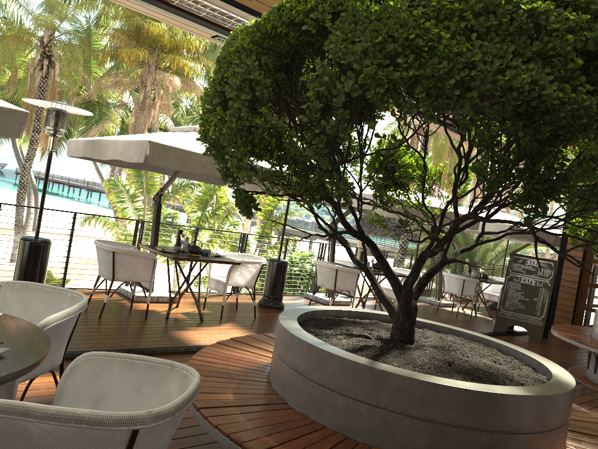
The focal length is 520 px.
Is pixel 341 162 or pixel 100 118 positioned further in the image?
pixel 100 118

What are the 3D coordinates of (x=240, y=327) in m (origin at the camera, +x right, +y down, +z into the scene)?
(-0.69, 1.34, 6.13)

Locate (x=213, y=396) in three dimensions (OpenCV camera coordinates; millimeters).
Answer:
(-408, 865, 2469)

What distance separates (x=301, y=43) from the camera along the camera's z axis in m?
2.36

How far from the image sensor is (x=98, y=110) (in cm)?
2628

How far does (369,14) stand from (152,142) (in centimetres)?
326

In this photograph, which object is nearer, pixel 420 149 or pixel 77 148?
pixel 77 148

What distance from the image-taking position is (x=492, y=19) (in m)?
1.64

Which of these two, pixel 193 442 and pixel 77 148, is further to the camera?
pixel 77 148

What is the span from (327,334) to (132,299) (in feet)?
12.7

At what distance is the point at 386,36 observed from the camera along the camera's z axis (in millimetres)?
1696

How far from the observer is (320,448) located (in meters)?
2.11

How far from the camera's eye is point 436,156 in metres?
15.4

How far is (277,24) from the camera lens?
203 cm

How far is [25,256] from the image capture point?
5.36 m

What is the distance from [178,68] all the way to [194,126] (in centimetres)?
1814

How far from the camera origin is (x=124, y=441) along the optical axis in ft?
5.17

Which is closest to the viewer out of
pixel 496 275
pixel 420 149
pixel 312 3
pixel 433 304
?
pixel 312 3

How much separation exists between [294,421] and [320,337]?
0.56 m

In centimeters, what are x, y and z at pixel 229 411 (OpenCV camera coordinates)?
(-31, 88, 232)

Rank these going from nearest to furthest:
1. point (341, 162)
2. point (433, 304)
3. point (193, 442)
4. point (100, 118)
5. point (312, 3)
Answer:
1. point (312, 3)
2. point (341, 162)
3. point (193, 442)
4. point (433, 304)
5. point (100, 118)

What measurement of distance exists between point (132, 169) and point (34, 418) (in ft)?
40.4

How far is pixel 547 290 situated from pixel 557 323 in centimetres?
159
